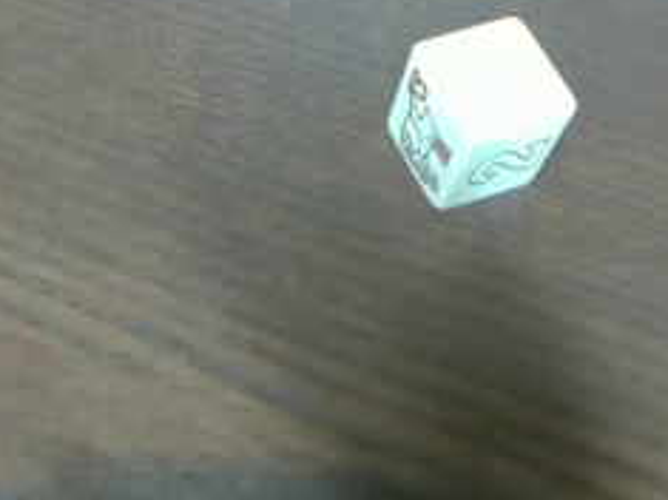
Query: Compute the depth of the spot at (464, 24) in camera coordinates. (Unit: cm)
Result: 27.1cm
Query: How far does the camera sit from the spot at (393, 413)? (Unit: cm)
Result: 20.8cm
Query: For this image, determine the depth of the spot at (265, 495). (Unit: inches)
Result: 7.6in
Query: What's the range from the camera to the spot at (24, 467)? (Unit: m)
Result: 0.186m
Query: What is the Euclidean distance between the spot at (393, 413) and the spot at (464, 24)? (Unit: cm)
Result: 12.0cm
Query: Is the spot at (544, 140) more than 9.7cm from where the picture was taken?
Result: yes
